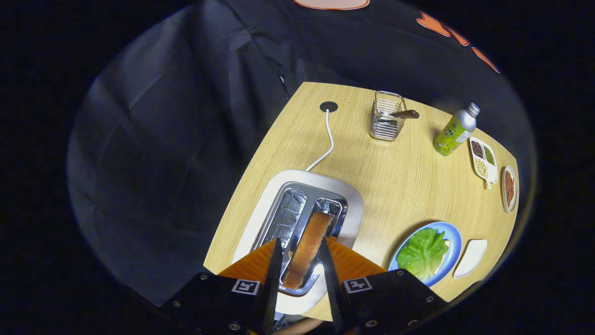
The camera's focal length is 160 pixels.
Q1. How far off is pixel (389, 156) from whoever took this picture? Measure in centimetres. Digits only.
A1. 35.1

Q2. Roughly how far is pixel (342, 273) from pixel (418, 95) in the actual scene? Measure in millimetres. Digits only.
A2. 718

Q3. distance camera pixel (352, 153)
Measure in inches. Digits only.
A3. 15.0

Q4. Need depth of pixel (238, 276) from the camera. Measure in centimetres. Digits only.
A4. 7.1

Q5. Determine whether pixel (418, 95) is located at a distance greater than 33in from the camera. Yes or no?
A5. No

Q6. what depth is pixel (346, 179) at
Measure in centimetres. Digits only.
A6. 35.5

